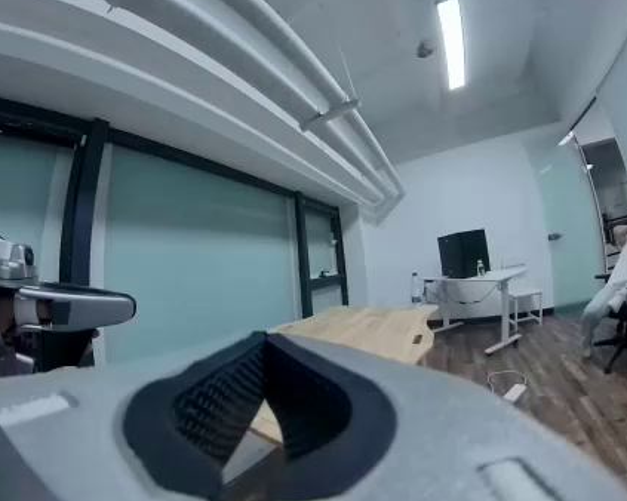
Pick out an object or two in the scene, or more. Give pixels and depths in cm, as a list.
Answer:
- table (362, 329): 114.3 cm

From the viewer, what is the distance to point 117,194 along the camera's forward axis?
810 mm

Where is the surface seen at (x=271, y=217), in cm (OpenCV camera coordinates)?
(-34.9, -28.4, 187.5)

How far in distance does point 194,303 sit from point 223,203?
2.251ft

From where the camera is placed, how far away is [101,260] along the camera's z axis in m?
0.741

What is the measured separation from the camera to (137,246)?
0.900m

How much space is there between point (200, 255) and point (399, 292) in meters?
3.077

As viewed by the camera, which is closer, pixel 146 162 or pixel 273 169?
pixel 146 162

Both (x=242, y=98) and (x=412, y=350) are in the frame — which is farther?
(x=242, y=98)

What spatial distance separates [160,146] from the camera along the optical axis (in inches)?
37.67

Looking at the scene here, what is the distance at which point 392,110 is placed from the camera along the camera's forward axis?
321.7 cm

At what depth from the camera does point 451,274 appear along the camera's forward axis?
8.401ft

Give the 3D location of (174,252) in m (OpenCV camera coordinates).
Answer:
(-0.759, 0.028, 1.082)

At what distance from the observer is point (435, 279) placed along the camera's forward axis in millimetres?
2838

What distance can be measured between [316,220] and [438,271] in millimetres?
2021

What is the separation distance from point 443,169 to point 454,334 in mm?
2335

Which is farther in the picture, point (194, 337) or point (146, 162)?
point (194, 337)

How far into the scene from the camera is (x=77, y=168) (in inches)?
22.91
